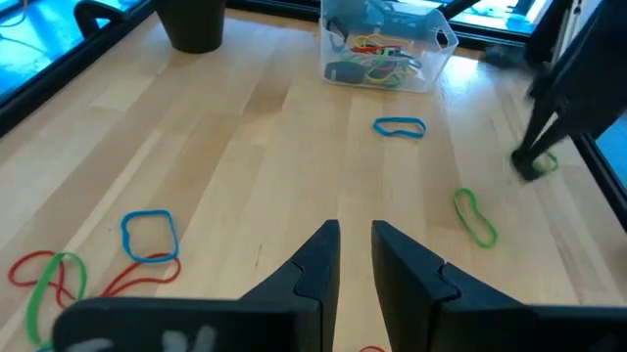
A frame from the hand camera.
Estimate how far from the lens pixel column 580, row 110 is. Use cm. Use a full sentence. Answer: Pixel column 580, row 110 lies at roughly 26.5 centimeters from the camera.
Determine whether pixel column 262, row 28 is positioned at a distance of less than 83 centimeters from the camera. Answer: yes
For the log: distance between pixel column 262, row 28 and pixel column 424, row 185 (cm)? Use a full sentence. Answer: Between pixel column 262, row 28 and pixel column 424, row 185, the distance is 42.4 centimeters.
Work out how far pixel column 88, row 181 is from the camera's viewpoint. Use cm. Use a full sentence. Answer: The z-distance from the camera to pixel column 88, row 181 is 32.9 centimeters.
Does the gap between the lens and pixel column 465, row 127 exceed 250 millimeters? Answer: yes
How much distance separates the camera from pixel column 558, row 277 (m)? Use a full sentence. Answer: The camera is separated from pixel column 558, row 277 by 0.315 meters.
